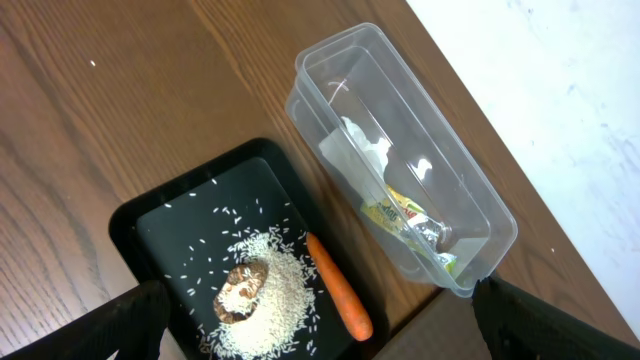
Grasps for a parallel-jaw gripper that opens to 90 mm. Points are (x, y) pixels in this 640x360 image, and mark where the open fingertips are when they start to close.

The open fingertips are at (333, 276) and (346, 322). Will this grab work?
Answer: No

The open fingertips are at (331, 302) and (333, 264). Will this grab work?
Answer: No

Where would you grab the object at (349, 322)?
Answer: [[317, 293], [347, 274]]

